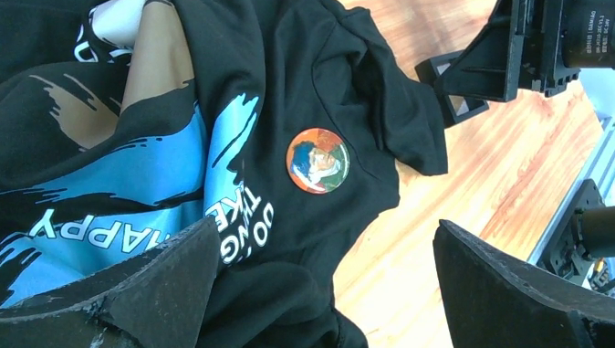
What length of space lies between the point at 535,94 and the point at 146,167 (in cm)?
52.2

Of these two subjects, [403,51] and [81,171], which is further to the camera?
[403,51]

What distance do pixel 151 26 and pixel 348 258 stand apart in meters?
0.197

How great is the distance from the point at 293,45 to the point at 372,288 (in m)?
0.184

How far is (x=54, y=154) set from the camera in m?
0.154

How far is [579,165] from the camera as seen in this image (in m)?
0.546

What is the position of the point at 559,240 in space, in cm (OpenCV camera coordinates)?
(30.2, 8.0, 45.2)

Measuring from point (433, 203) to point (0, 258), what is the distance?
30.9 centimetres

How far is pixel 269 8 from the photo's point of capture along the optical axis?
25.2 centimetres

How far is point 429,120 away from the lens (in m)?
0.331

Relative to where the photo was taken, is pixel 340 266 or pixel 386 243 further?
pixel 386 243

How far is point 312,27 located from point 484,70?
16.2 cm

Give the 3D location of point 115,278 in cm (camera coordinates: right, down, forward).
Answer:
(-4.3, 2.4, 9.1)

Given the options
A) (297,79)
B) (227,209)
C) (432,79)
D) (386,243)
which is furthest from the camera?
(432,79)

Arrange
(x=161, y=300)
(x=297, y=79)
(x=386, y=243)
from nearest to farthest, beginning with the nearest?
(x=161, y=300)
(x=297, y=79)
(x=386, y=243)

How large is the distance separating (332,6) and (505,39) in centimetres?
14.9

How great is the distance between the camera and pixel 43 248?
6.18 inches

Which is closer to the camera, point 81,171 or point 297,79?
point 81,171

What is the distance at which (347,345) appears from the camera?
230mm

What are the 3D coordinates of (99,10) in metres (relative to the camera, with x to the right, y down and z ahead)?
(-0.096, -0.075, 0.187)

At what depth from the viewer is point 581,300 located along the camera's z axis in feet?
0.240

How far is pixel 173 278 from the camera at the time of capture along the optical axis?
10.7 centimetres

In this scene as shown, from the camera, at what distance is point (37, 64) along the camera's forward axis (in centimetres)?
19.3
